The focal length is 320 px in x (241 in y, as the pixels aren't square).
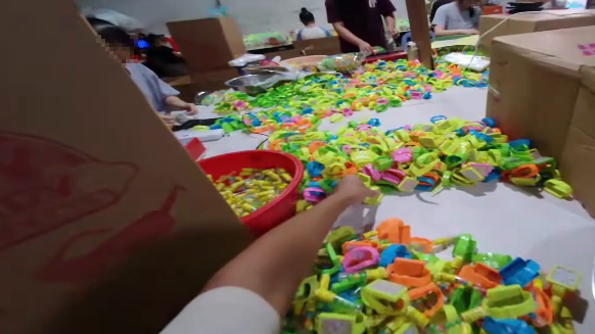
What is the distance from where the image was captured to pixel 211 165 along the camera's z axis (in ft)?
3.053

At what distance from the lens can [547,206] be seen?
53.7cm

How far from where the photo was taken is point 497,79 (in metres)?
0.700

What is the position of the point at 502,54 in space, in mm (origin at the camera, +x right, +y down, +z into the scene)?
(485, -361, 638)

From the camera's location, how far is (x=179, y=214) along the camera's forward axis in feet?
1.756

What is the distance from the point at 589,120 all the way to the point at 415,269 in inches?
17.39

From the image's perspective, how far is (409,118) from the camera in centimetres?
106.6

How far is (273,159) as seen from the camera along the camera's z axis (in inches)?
34.06

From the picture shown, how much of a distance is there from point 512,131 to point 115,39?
146.9cm

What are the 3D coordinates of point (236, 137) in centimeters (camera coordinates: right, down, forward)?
(-21.1, -14.9, 130.7)

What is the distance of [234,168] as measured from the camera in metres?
0.917

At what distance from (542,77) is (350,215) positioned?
0.568 meters

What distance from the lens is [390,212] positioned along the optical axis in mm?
681

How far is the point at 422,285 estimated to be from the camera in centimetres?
39.3

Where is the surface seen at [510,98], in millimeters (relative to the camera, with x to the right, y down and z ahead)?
(522, -224, 673)
